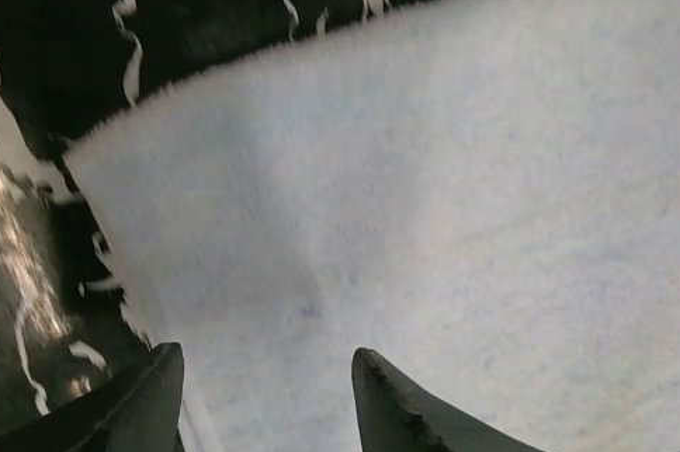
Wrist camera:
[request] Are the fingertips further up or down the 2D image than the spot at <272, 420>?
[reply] up
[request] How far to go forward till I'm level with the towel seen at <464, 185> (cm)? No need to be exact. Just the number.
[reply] 6
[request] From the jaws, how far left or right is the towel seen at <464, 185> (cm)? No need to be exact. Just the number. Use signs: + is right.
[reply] +6
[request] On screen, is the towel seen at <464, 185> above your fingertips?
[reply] yes
